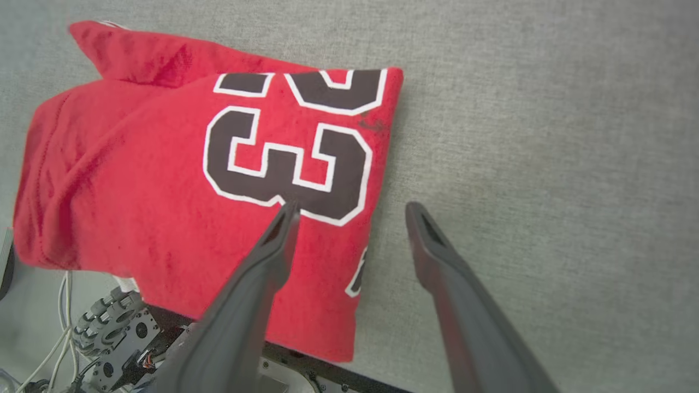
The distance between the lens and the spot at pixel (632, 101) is 11.9 centimeters.
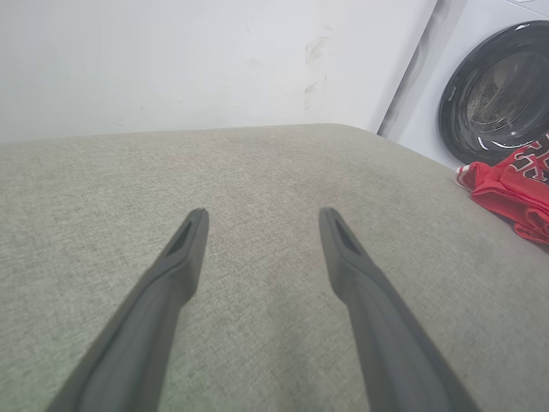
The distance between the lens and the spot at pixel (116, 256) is 16.0 centimeters.
